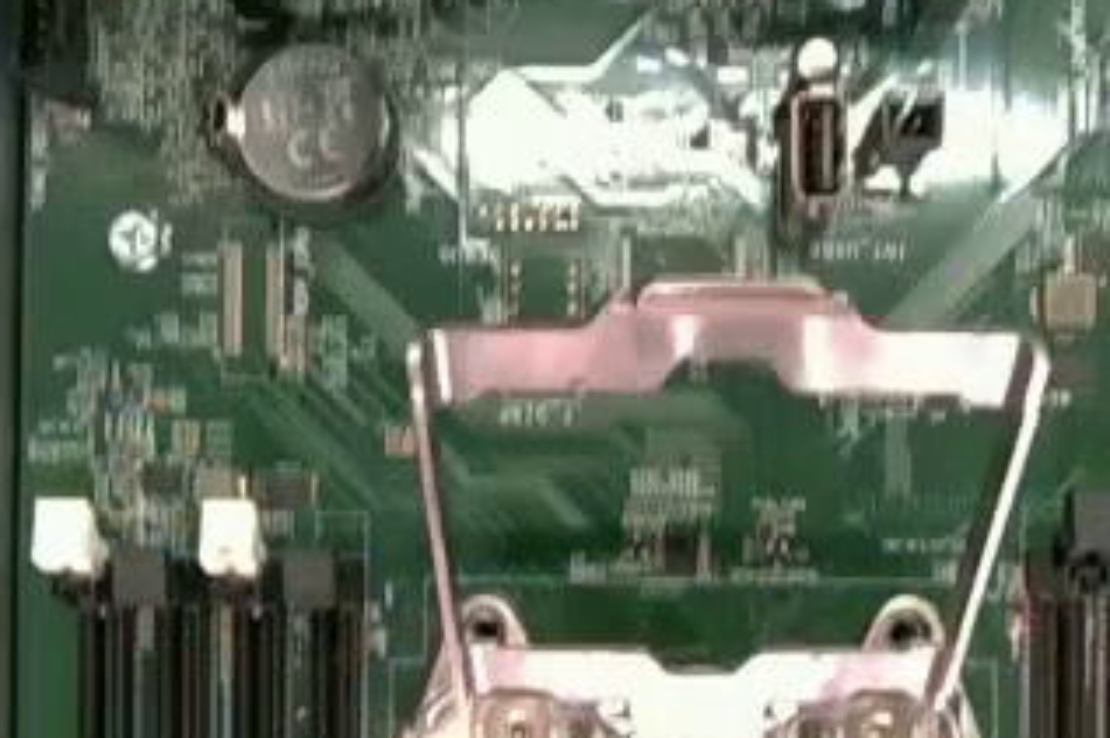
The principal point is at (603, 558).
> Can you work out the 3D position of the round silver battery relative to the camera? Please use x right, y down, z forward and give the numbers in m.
-0.039, -0.056, 0.180
